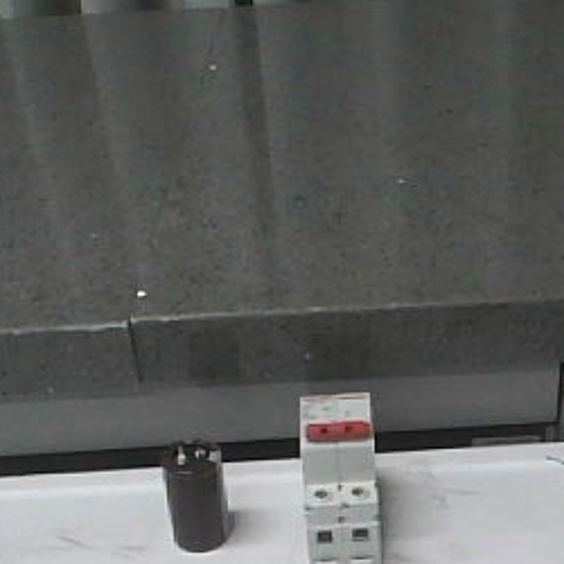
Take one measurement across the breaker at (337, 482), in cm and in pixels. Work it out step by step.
True span ~ 3.6 cm
Edge pixels: (302, 485), (376, 480)
Span in pixels = sqrt((376 - 302)**2 + (485 - 480)**2) = 74 px
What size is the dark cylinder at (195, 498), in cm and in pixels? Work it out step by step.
True span ~ 5.6 cm
Edge pixels: (190, 443), (201, 551)
Span in pixels = sqrt((201 - 190)**2 + (551 - 443)**2) = 109 px
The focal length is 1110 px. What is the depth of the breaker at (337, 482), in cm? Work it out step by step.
Distance from the camera = focal length * true span / span in pixels = 1110 * 3.6 / 74 = 54.0 cm
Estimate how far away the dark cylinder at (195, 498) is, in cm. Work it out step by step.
Distance from the camera = focal length * true span / span in pixels = 1110 * 5.6 / 109 = 57.0 cm
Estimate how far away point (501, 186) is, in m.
0.681
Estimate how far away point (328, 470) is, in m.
0.526
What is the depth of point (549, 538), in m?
0.556
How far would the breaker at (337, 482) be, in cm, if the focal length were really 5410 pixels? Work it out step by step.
Distance from the camera = focal length * true span / span in pixels = 5410 * 3.6 / 74 = 263.2 cm
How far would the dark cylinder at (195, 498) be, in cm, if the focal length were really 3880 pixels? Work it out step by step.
Distance from the camera = focal length * true span / span in pixels = 3880 * 5.6 / 109 = 199.3 cm
